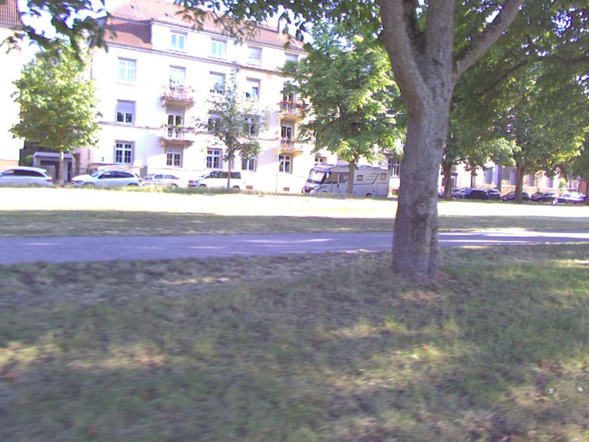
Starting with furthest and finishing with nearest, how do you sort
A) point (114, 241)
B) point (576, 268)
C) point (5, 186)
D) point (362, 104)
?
point (362, 104), point (5, 186), point (576, 268), point (114, 241)

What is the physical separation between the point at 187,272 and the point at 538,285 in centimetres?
459

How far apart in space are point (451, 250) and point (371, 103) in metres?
25.8

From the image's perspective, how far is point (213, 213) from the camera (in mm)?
15732

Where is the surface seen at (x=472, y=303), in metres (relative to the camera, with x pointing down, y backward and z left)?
(0.88, -5.71, -1.98)

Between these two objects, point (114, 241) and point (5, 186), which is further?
point (5, 186)

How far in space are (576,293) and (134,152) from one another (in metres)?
39.4

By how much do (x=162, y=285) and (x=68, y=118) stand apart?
76.4ft

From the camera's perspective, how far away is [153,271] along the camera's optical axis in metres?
5.96

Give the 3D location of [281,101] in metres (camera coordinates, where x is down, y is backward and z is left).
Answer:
(-10.99, -47.19, 1.30)

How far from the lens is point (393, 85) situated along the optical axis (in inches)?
234

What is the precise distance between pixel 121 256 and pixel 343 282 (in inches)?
117

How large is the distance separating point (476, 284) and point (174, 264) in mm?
3841

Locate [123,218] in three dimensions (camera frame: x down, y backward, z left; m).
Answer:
(-0.07, -12.32, 4.32)

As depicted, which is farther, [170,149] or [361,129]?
[170,149]

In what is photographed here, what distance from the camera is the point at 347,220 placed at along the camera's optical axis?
16.3 metres

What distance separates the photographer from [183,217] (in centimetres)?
1358

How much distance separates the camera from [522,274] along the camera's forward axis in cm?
727

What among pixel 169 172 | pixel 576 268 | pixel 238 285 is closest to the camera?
pixel 238 285

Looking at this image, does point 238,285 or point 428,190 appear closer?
point 238,285

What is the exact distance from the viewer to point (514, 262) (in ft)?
27.1

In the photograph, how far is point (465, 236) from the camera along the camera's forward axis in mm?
11563

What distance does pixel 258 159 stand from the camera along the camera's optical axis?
4775 centimetres
